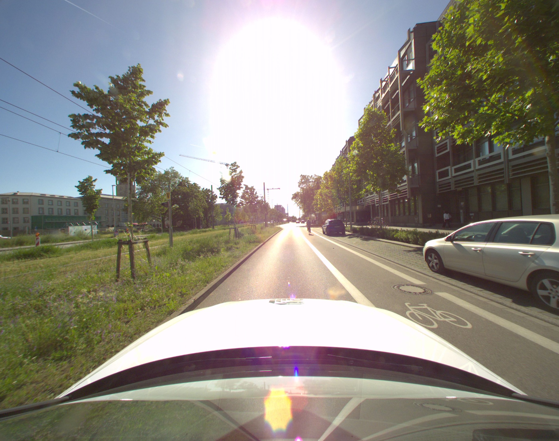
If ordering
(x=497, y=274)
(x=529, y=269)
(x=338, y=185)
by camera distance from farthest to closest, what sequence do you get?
(x=338, y=185) → (x=497, y=274) → (x=529, y=269)

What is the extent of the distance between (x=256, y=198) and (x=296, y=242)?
1212 centimetres

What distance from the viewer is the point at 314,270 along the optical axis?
6549 mm

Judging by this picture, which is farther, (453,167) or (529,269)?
(453,167)

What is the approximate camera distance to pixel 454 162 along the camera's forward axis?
20.1 meters

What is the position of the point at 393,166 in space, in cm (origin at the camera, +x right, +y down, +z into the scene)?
(758, -357, 1444)

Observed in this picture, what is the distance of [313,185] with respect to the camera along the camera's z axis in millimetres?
68740

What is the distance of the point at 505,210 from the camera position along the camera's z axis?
50.5 ft

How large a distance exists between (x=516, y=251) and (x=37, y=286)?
929 cm

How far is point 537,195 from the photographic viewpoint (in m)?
13.5

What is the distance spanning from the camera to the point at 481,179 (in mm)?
16131

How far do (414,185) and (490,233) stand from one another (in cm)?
2020

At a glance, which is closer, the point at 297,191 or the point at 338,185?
the point at 338,185

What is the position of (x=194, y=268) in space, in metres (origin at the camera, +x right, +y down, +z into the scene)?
(-2.80, 1.54, 6.58)

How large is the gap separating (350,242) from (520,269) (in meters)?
10.9

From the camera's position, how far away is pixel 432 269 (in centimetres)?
587

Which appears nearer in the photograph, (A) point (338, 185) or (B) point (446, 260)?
(B) point (446, 260)

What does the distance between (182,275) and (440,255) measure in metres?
6.73

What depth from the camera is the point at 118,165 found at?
6129mm

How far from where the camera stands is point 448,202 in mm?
21042

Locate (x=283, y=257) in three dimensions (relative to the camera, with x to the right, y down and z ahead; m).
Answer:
(0.01, 1.69, 9.33)

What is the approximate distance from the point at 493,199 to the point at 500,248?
57.1 feet

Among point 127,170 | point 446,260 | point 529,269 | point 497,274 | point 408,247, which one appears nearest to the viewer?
point 529,269
